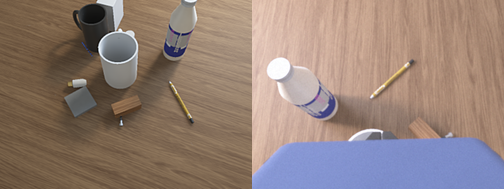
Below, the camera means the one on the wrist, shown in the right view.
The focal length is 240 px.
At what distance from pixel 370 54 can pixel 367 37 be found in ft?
0.141

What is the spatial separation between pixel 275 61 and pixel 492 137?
1.215ft

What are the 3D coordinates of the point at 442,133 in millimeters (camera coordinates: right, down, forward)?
(116, 70, 430)

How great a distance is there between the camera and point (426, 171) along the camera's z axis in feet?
0.216

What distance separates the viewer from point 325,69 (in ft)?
1.642

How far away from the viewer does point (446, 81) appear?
18.14 inches

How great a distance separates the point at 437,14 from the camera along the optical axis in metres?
0.513

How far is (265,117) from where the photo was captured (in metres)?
0.480

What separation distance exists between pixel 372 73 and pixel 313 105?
0.500 ft

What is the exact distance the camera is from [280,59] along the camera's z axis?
0.311m

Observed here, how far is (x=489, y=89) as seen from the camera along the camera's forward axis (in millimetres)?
445

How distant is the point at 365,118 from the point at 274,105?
190 mm

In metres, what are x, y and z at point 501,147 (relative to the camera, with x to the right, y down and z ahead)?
(0.214, 0.092, 0.410)

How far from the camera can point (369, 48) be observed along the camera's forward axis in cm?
50.5

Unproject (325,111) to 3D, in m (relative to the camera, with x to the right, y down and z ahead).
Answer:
(-0.095, 0.031, 0.426)

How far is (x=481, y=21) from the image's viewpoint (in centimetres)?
49.5

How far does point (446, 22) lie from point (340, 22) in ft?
0.767
